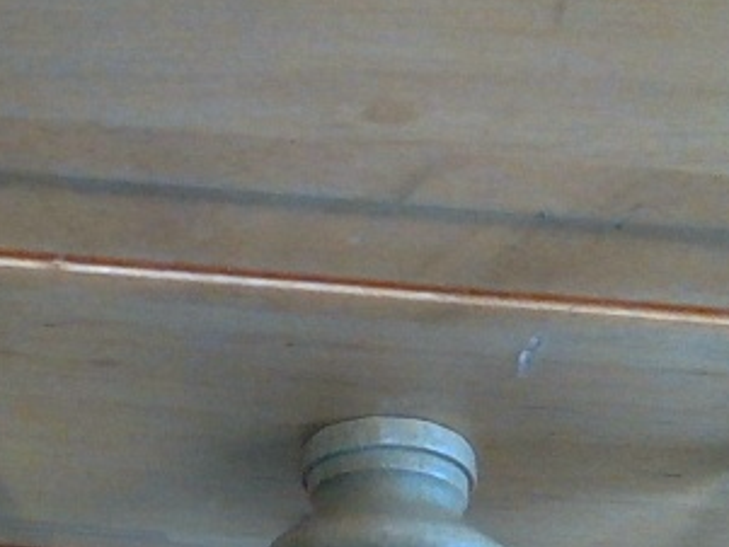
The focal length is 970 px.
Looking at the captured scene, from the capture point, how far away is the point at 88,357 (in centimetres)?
8.8

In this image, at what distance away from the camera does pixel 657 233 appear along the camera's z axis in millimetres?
75

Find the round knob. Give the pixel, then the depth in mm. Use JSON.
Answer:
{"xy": [388, 536], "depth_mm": 88}

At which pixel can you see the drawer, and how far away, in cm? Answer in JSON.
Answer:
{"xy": [93, 337], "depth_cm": 8.5}

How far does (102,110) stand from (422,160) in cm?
2.2

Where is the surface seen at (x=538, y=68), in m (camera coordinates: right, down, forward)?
(0.011, -0.013, 0.062)

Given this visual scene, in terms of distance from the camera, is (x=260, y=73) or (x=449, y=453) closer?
(x=260, y=73)

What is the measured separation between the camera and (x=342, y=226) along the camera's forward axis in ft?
0.241

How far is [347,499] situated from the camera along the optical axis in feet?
0.300

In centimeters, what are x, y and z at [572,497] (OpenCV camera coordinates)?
(2.3, 2.5, 11.0)

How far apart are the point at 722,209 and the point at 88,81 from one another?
4.6 cm

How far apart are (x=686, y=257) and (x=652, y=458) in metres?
0.033

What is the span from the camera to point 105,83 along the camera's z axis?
0.062 meters

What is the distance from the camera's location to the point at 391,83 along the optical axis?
0.063 metres

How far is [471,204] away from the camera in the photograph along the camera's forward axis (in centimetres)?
7.2

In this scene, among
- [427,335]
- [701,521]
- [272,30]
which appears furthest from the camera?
[701,521]

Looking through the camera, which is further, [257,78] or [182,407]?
[182,407]

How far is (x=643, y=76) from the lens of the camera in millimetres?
63

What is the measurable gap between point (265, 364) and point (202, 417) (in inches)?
0.48
